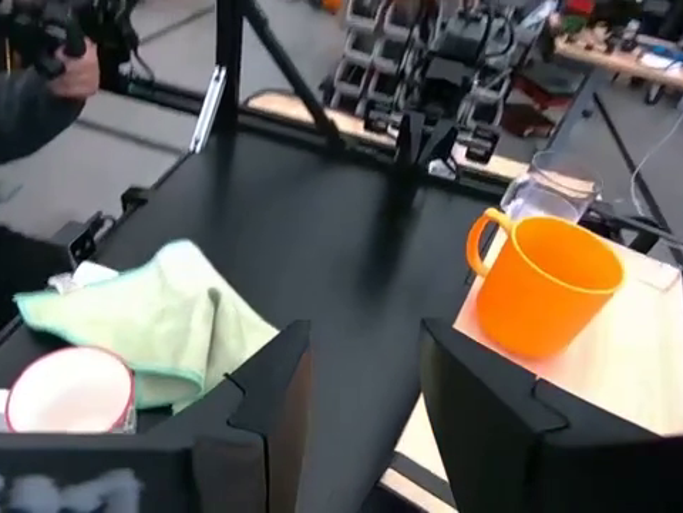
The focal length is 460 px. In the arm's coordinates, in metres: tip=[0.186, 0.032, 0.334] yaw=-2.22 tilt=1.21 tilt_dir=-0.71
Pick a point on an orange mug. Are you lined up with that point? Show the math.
Orange mug: at (545, 302)
Going straight down, the gripper lands: below the image
Gap right in the image: about 0.174 m
Gap up in the image: about 0.157 m
Image right, in the arm's axes = (cos(yaw), sin(yaw)) = (cos(-2.22), sin(-2.22)) = (-0.605, -0.797)
Image up, in the arm's axes = (-sin(yaw), cos(yaw)) = (0.797, -0.605)
Move = gap right * image right + gap up * image up = 0.174 * (-0.605, -0.797) + 0.157 * (0.797, -0.605) = (0.020, -0.234) m
Goal = tip + move = (0.186, 0.032) + (0.020, -0.234) = (0.206, -0.202) m
Distance to move = sqrt(0.020^2 + (-0.234)^2) = 0.235 m
Lined up (within 0.02 m)? 0.235 >= 0.02, so no
